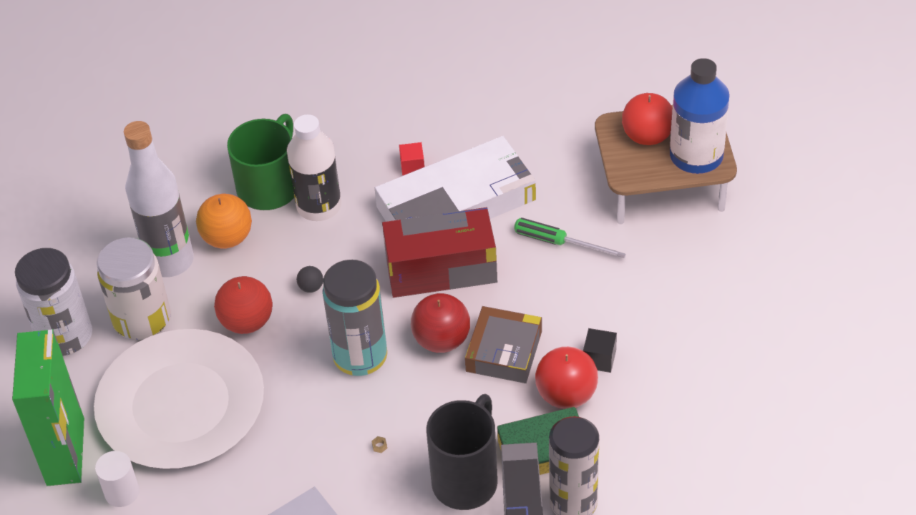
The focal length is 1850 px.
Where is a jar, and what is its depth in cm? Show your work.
Position in the image: (133, 288)
Edge pixels: (118, 239), (147, 336)
Apparent span = sqrt((147 - 118)**2 + (336 - 239)**2) = 101 px
True span ~ 12.5 cm
Depth = focal length * true span / apparent span = 1850 * 12.5 / 101 = 229.0 cm
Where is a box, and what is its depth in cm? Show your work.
Position in the image: (440, 252)
Edge pixels: (387, 260), (494, 244)
Apparent span = sqrt((494 - 387)**2 + (260 - 244)**2) = 108 px
True span ~ 12.9 cm
Depth = focal length * true span / apparent span = 1850 * 12.9 / 108 = 221.0 cm
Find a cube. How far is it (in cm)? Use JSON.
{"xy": [411, 157], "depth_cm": 234.0}
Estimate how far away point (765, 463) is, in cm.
206.2
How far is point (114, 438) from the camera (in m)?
2.10
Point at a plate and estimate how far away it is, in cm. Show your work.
Position in the image: (179, 398)
Edge pixels: (97, 425), (260, 371)
Apparent span = sqrt((260 - 97)**2 + (425 - 371)**2) = 172 px
True span ~ 19.6 cm
Depth = focal length * true span / apparent span = 1850 * 19.6 / 172 = 210.8 cm
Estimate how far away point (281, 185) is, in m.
2.31
